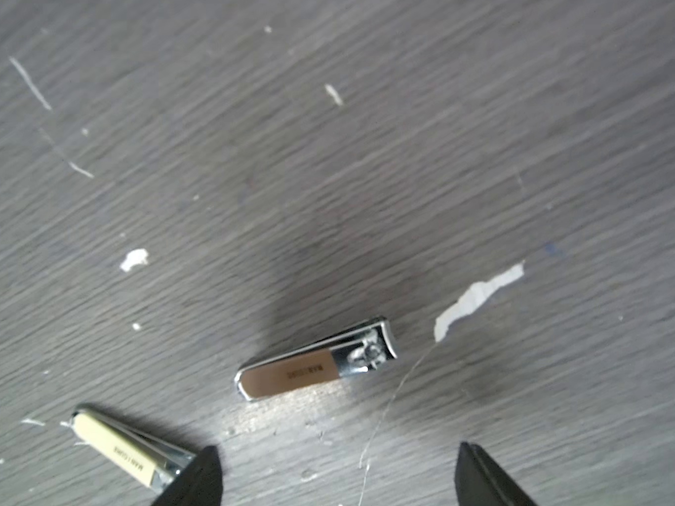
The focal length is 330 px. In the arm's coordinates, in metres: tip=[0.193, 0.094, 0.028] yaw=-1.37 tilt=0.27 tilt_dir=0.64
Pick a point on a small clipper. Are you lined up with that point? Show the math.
Small clipper: pixel (355, 351)
Spot straight below the gripper: (361, 410)
Offset right in the image ≈ -0.002 m
Offset up in the image ≈ 0.025 m
Image right, in the arm's axes = (cos(yaw), sin(yaw)) = (cos(-1.37), sin(-1.37)) = (0.199, -0.980)
Image up, in the arm's axes = (-sin(yaw), cos(yaw)) = (0.980, 0.199)
Move = offset right × image right + offset up × image up = -0.002 × (0.199, -0.980) + 0.025 × (0.980, 0.199) = (0.024, 0.007) m
New position = tip + move = (0.193, 0.094) + (0.024, 0.007) = (0.217, 0.101) m
Distance to move = √(0.024² + 0.007²) = 0.025 m
Lined up (within 0.02 m)? 0.025 ≥ 0.02, so no
